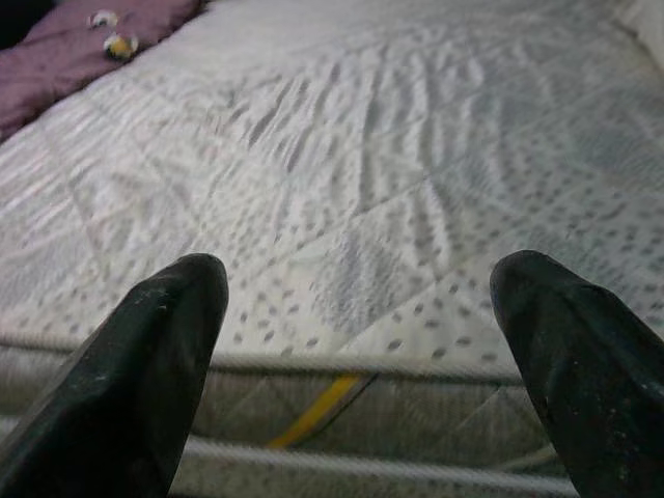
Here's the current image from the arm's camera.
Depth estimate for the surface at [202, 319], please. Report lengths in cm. approximately 8.5cm
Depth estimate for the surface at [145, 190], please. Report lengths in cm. approximately 46.5cm
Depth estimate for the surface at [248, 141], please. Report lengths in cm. approximately 50.9cm
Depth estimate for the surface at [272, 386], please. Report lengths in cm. approximately 26.7cm
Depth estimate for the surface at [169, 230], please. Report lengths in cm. approximately 39.6cm
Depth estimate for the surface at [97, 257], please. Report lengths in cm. approximately 38.4cm
